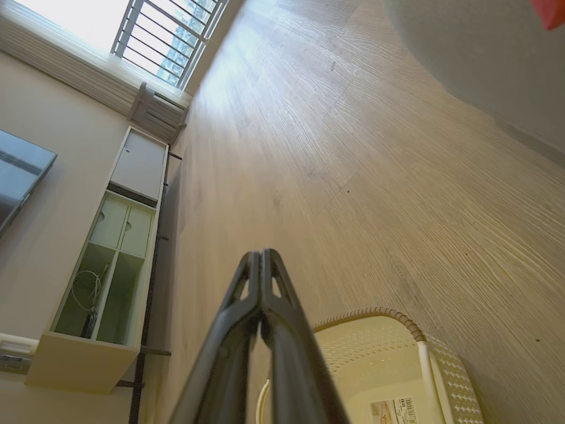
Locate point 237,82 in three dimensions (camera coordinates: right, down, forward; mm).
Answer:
(-320, -910, 2155)

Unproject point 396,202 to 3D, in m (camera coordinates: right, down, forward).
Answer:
(0.238, -0.020, 0.667)

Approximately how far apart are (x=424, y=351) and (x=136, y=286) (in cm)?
155.3

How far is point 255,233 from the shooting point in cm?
112.7

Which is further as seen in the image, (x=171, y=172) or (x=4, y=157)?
(x=171, y=172)

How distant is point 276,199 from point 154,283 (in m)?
1.355

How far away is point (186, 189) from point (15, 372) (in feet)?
4.516

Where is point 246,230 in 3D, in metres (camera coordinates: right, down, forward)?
(-0.140, 0.076, 1.196)

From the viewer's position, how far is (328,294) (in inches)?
28.64

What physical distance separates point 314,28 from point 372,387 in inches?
54.19

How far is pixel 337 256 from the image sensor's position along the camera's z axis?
0.752 metres

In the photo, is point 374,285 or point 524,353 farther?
point 374,285

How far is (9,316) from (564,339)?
193.9 centimetres

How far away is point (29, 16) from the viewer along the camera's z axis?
2952 mm

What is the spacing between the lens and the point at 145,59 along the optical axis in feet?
11.466

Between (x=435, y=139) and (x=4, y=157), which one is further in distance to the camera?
(x=4, y=157)

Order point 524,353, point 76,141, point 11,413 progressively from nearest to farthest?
1. point 524,353
2. point 11,413
3. point 76,141

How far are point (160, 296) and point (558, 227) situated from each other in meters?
1.824

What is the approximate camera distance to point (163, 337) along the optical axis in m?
1.518

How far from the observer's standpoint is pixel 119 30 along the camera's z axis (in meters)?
3.278

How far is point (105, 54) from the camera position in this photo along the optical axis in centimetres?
332.0

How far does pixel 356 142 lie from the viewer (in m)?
0.848

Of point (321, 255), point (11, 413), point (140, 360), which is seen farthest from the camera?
point (140, 360)
